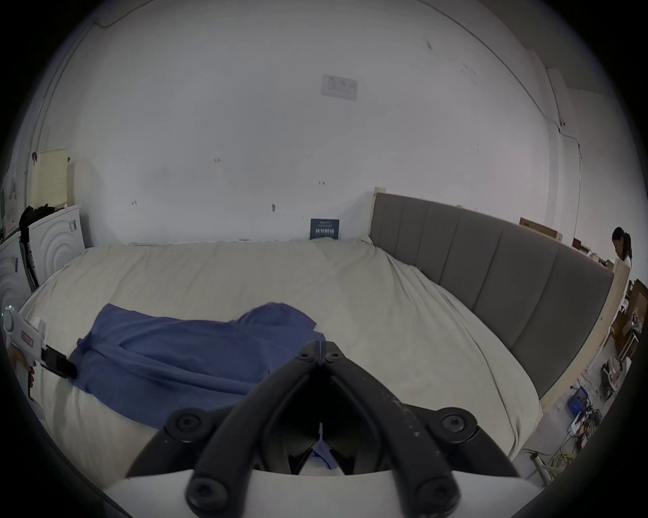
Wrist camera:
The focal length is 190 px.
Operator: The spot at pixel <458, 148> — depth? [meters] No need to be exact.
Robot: approx. 1.12 m
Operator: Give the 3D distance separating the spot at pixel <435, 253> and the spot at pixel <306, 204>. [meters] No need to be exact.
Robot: approx. 0.75 m
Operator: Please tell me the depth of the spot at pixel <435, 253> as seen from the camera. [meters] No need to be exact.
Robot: approx. 0.58 m
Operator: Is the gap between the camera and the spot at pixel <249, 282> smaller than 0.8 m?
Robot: yes
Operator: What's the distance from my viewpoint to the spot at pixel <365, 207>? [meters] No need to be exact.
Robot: approx. 1.16 m
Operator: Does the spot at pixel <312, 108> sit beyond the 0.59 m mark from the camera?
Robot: yes
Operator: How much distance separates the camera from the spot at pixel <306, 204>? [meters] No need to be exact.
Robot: approx. 1.08 m
